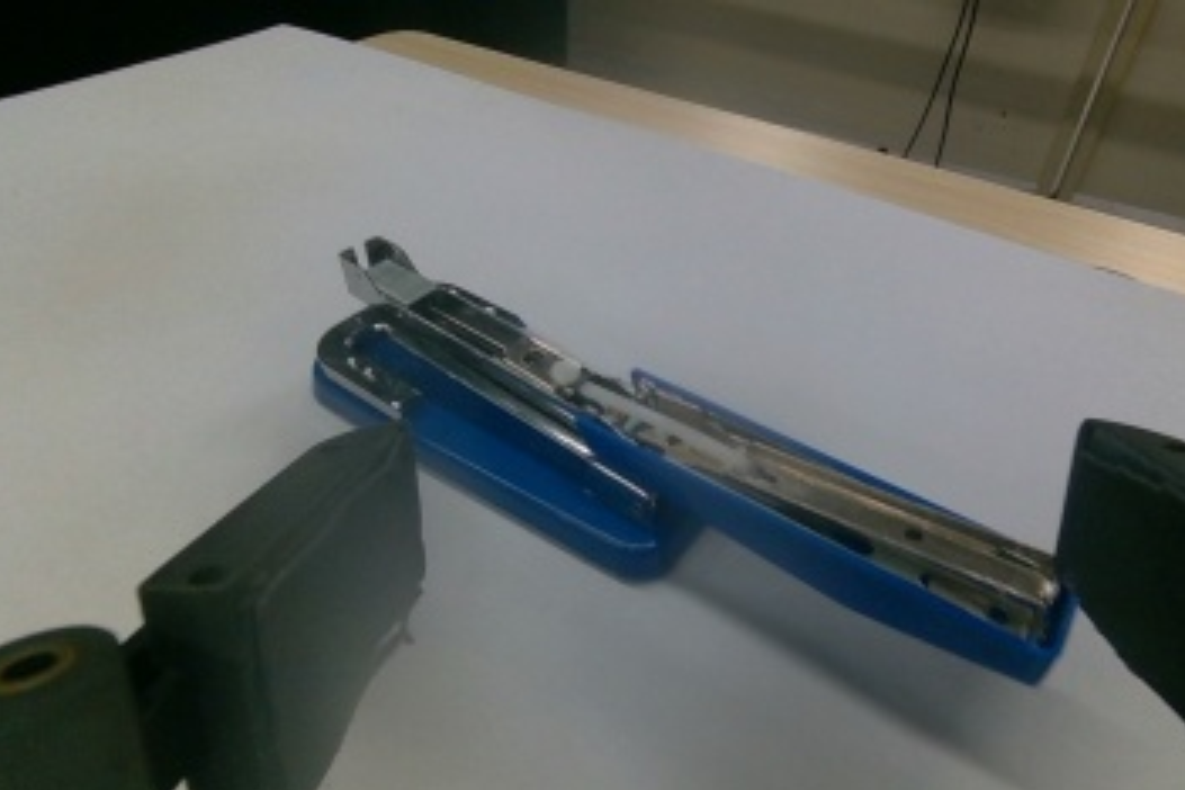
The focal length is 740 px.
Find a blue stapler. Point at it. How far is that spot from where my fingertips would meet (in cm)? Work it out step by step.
Where the fingertips would meet: pixel (728, 447), depth: about 11.2 cm
Blue stapler: pixel (619, 464), depth: about 18.1 cm
Ahead = object depth - fingertip depth = 18.1 - 11.2 = 6.9 cm
Right of the fingertips: about -2.1 cm
Down from the fingertips: about 0.8 cm
Distance = sqrt(ahead^2 + right^2 + down^2) = sqrt(6.9^2 + (-2.1)^2 + 0.8^2) = 7.3 cm
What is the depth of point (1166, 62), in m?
1.13
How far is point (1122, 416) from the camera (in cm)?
23.0
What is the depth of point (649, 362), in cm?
24.5
